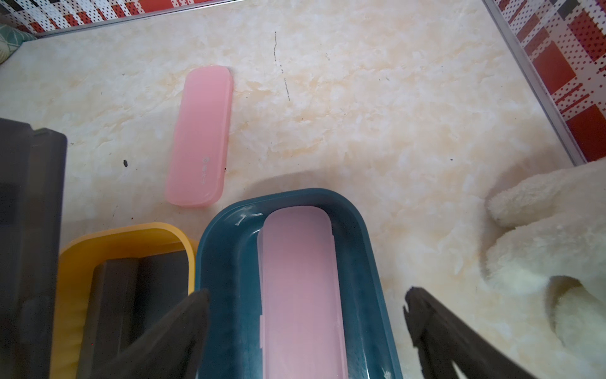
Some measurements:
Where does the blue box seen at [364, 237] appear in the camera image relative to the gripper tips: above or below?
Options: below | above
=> above
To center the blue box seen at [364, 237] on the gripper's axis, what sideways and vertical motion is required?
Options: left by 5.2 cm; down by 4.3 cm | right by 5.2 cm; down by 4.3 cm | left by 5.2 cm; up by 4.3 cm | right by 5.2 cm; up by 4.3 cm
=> right by 5.2 cm; down by 4.3 cm
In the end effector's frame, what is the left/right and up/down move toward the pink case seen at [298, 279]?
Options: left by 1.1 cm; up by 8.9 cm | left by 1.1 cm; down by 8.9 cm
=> left by 1.1 cm; down by 8.9 cm
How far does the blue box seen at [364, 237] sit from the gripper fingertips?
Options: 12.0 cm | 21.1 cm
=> 12.0 cm
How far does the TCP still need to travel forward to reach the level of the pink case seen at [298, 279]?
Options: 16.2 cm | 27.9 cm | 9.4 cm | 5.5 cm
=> 9.4 cm
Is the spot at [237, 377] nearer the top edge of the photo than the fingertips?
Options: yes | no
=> no
